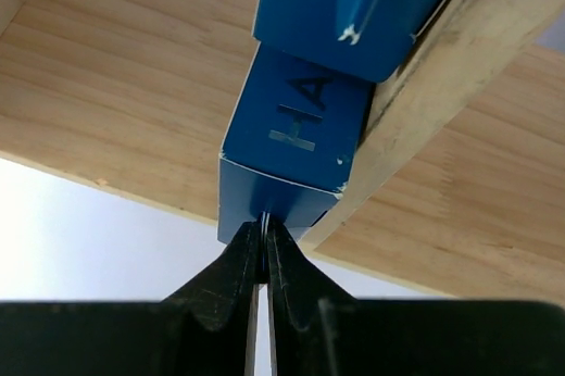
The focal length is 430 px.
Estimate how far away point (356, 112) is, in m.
0.12
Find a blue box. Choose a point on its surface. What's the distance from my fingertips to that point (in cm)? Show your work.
Where the fingertips would meet: pixel (256, 226), depth ≈ 14.9 cm
Blue box: pixel (300, 114), depth ≈ 11.3 cm
Ahead = object depth - fingertip depth = 11.3 - 14.9 = -3.6 cm
Right of the fingertips ≈ 1.2 cm
Down from the fingertips ≈ -3.4 cm
Distance = √(ahead² + right² + down²) = √((-3.6)² + 1.2² + (-3.4)²) = 5.1 cm
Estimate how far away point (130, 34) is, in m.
0.27
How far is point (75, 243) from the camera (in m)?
0.46
